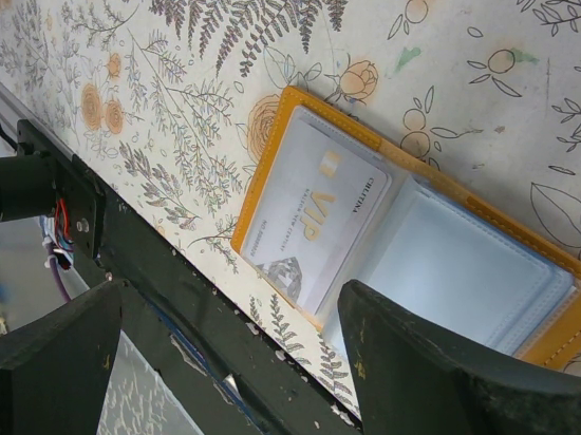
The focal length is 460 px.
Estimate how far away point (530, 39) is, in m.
0.15
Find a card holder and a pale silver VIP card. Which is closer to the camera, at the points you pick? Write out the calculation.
Card holder: at (556, 301), depth ~ 15.0 cm
Pale silver VIP card: at (325, 187), depth ~ 21.1 cm
Comparison: 15.0 < 21.1
Answer: card holder
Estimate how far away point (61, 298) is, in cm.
53.9
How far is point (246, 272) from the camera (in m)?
0.28
